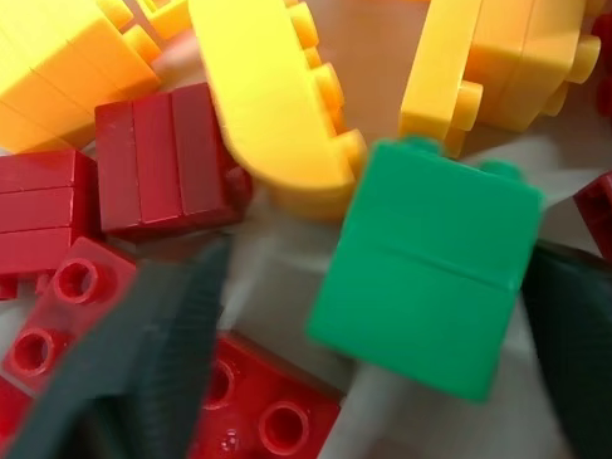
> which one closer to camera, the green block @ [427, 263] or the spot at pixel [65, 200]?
The green block @ [427, 263].
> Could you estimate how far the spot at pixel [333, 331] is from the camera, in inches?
About 3.3in.
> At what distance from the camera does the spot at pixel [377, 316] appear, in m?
About 0.084m.
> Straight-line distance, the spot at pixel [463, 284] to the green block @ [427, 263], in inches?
About 0.3in.
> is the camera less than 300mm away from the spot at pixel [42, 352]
Yes.
